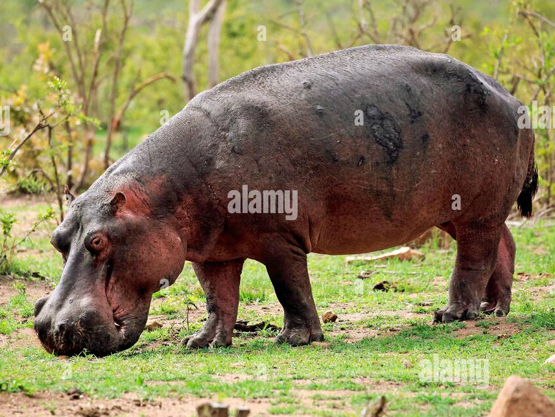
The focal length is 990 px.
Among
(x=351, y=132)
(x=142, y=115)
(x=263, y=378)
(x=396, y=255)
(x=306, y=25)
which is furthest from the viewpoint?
(x=142, y=115)

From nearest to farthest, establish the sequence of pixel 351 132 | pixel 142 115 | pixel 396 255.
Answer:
pixel 351 132, pixel 396 255, pixel 142 115

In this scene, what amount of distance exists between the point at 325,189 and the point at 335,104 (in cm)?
69

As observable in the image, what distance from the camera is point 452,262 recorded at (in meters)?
11.4

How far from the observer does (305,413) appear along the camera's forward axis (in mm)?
5702

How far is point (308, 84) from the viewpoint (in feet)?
26.2

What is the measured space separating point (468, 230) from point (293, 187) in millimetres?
1835

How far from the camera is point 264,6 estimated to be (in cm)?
3613

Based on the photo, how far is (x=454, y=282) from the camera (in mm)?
8644

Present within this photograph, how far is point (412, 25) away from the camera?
48.3 feet

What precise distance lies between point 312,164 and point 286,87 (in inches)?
26.6

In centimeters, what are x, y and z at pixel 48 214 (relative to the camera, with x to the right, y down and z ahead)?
(-245, 7, 1054)

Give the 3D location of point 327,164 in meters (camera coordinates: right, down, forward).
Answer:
(0.40, -0.35, 7.80)

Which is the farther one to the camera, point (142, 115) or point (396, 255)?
point (142, 115)

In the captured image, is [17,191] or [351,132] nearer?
[351,132]

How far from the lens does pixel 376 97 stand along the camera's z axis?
8.07 metres

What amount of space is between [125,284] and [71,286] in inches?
16.0

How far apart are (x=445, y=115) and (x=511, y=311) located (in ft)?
6.60

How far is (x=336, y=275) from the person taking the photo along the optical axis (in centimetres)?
1116

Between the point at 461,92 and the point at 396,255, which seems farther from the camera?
the point at 396,255

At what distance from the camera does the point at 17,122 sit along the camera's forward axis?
1648 centimetres

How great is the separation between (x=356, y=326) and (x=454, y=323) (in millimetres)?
849

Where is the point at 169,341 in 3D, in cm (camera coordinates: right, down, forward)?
(-89, 110, 816)
